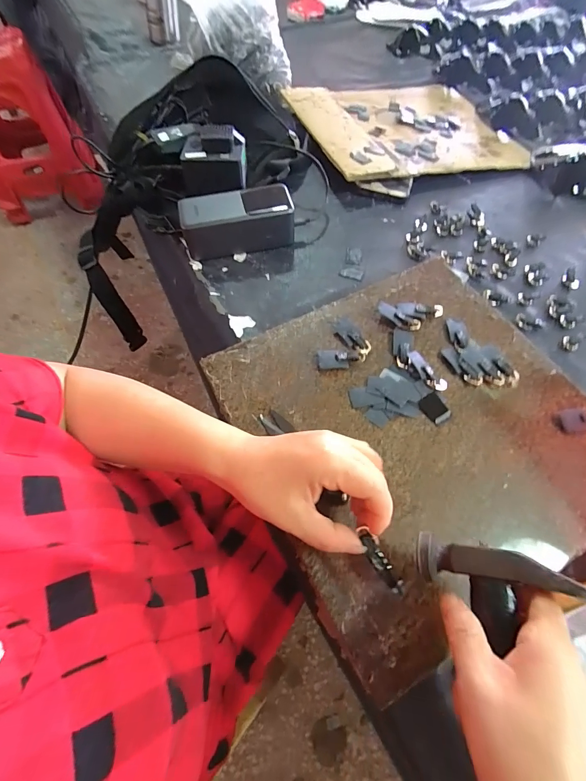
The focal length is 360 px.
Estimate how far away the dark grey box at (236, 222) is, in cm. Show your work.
Opposite edges: (181, 231), (294, 213)
Real span ~ 13.5 cm
Span in pixels = sqrt((294 - 181)**2 + (231 - 213)**2) = 114 px
Distance from the camera = focal length * real span / span in pixels = 360 * 13.5 / 114 = 42.6 cm
